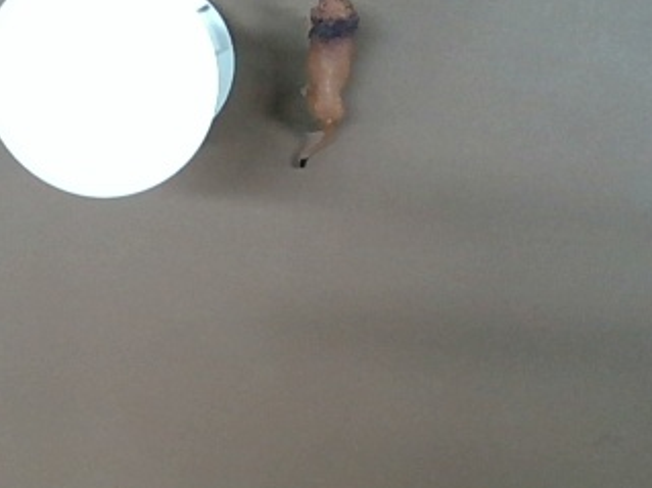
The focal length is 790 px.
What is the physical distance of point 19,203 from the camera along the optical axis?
1.978 feet

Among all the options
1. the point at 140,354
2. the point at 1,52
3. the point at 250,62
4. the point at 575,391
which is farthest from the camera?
the point at 575,391

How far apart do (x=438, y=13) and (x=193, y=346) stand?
12.65 inches

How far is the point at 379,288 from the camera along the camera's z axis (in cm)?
65.4

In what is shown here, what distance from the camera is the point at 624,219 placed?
665mm

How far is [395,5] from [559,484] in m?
0.425

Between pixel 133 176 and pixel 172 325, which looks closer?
pixel 133 176

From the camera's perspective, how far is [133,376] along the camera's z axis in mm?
645

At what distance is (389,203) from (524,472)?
265 mm

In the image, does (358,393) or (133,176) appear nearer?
(133,176)

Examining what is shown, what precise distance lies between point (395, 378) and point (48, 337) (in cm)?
29.1

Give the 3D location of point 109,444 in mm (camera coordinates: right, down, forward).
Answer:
(-185, 172, 655)

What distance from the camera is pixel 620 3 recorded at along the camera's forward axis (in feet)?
2.061

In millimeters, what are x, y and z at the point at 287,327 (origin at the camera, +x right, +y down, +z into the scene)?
(-33, 69, 652)

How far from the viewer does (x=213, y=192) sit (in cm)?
62.1

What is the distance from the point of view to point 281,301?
0.646 m

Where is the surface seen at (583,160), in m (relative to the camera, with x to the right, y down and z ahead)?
(0.195, -0.064, 0.651)

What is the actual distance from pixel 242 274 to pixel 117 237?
104 mm

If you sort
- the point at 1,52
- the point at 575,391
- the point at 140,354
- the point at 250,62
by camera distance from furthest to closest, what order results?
the point at 575,391 > the point at 140,354 > the point at 250,62 > the point at 1,52

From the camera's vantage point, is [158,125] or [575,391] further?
[575,391]

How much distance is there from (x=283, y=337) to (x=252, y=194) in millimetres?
121

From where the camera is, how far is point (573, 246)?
2.183 feet

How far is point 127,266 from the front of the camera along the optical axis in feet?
2.050
